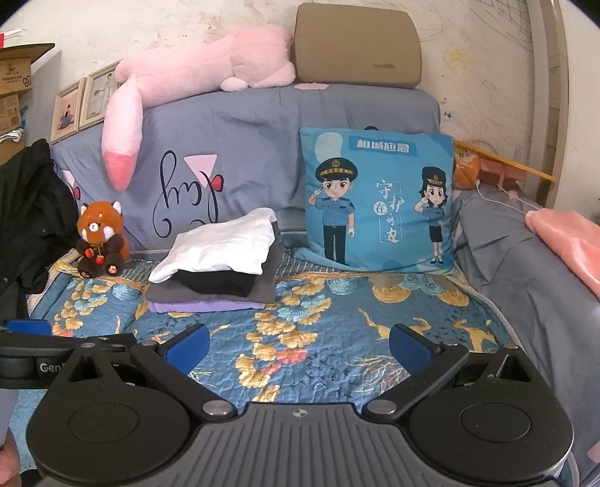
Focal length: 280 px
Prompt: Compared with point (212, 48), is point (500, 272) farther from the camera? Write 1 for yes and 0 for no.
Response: 0

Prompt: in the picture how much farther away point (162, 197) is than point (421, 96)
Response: The depth of point (162, 197) exceeds that of point (421, 96) by 0.098 m.

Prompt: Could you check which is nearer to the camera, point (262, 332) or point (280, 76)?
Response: Out of point (262, 332) and point (280, 76), closest to the camera is point (262, 332).

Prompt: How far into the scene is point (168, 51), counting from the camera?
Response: The range from the camera to point (168, 51) is 0.604 m.

